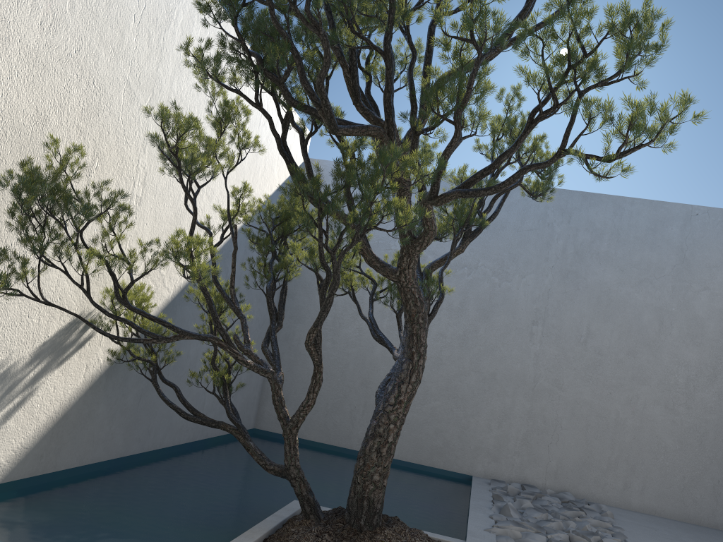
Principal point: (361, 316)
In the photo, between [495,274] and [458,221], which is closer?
[458,221]

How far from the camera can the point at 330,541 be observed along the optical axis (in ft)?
9.18

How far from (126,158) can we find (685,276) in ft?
15.4

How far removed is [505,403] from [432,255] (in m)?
1.54

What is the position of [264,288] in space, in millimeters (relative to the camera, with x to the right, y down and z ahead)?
(-896, -259, 5765)

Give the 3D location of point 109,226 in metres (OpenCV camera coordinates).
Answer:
(-1.06, -0.38, 2.64)

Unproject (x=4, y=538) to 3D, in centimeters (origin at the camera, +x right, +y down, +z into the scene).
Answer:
(-137, 85, 240)

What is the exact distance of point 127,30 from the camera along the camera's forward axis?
3245mm

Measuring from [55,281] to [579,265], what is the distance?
439cm

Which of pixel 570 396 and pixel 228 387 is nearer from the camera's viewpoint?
pixel 228 387

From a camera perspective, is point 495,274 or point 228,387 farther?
point 495,274

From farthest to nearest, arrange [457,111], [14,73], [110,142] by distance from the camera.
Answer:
[110,142]
[14,73]
[457,111]

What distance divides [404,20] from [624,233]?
395 centimetres

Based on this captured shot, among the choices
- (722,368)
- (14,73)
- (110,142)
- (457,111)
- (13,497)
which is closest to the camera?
(457,111)

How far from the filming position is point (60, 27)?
279cm

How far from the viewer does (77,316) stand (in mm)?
2468

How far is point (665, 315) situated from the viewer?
18.1 feet

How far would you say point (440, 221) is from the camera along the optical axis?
11.6 ft

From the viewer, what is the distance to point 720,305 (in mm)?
5445

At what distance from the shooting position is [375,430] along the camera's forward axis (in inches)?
113

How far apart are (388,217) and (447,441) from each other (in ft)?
12.6

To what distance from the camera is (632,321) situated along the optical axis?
18.3 feet

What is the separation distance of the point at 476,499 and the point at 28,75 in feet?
12.6
